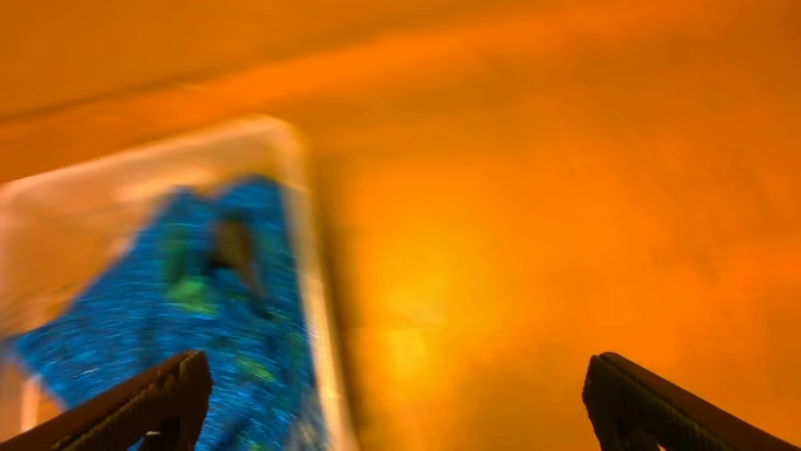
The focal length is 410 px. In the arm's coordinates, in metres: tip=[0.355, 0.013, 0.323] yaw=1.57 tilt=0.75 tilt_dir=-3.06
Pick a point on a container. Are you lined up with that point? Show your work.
Container: pixel (76, 208)
Where the gripper would land if it went straight down: (423, 362)
Offset right in the picture ≈ -0.339 m
Offset up in the picture ≈ 0.141 m
Picture right, in the arm's axes = (cos(yaw), sin(yaw)) = (cos(1.57), sin(1.57)) = (0.001, 1.000)
Picture up, in the arm's axes = (-sin(yaw), cos(yaw)) = (-1.000, 0.001)
Move = offset right · picture right + offset up · picture up = -0.339 · (0.001, 1.000) + 0.141 · (-1.000, 0.001) = (-0.141, -0.339) m
Target = tip + move = (0.355, 0.013) + (-0.141, -0.339) = (0.214, -0.326) m
Distance to move = √((-0.141)² + (-0.339)²) = 0.367 m
Lined up (within 0.02 m)? 0.367 ≥ 0.02, so no
